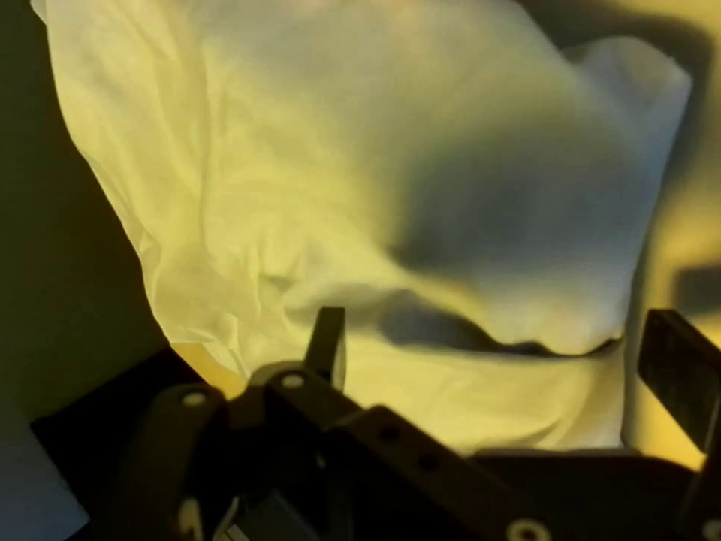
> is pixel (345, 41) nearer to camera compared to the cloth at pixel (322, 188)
yes
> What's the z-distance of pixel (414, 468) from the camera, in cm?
approx. 8.3 centimetres
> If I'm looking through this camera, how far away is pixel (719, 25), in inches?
approx. 4.9 inches
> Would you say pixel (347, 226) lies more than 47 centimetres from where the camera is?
no
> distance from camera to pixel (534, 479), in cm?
approx. 8.9 centimetres
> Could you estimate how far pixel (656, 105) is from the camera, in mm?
approx. 129 millimetres
